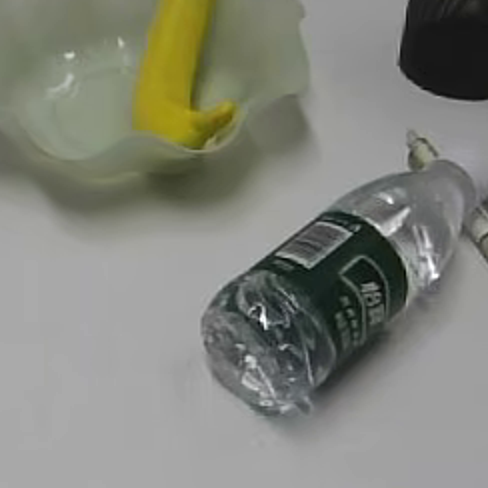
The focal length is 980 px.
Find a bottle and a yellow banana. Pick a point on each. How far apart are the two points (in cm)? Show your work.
Bottle: pixel (319, 299), depth ≈ 40.9 cm
Yellow banana: pixel (167, 73), depth ≈ 55.3 cm
Offset across the image ≈ 14.3 cm
Depth offset = 55.3 - 40.9 = 14.4 cm
Straight-line distance = sqrt(offset across the image^2 + depth offset^2) = sqrt(14.3^2 + 14.4^2) = 20.3 cm
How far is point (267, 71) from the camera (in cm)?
57.1
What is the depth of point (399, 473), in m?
0.42
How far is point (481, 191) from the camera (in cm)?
49.1
